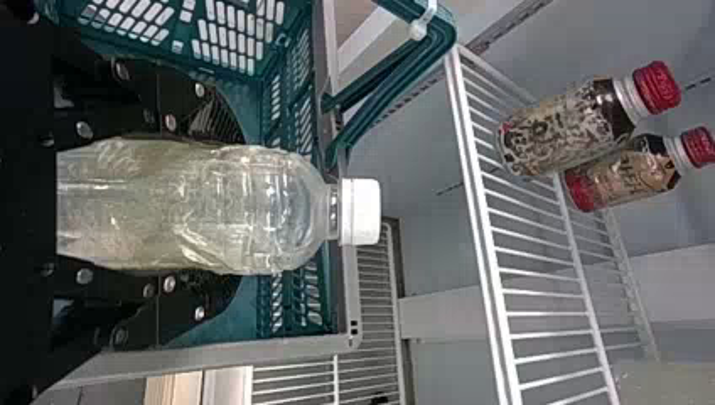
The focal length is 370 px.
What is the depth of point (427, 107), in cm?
46.9
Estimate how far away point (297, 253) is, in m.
0.157
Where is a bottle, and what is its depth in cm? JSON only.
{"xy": [169, 205], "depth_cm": 13.8}
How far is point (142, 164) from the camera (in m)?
0.137
